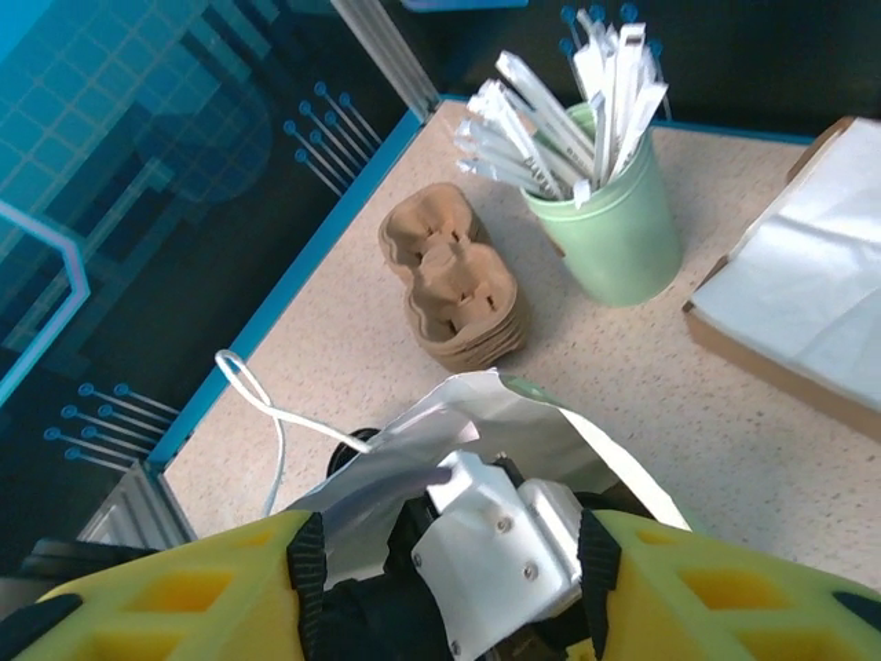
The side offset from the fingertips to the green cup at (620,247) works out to 14.4 cm right.
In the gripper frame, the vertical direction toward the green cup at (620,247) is down.
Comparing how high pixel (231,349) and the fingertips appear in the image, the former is higher.
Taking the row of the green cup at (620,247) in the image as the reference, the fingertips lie below it.
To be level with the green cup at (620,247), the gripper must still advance 36.4 cm.
